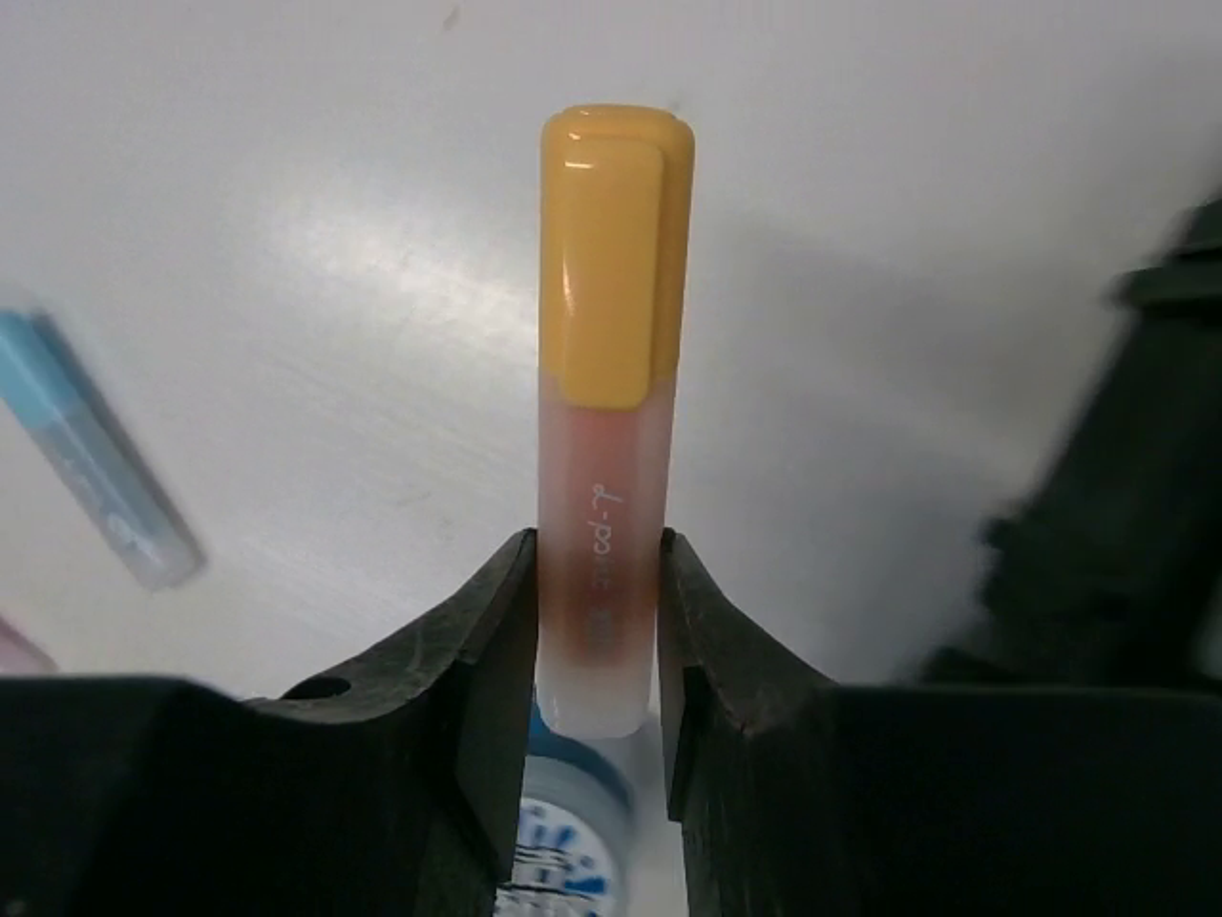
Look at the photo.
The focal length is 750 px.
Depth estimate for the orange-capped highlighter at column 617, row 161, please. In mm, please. 100 millimeters
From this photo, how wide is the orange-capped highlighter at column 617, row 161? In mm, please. 21 millimeters
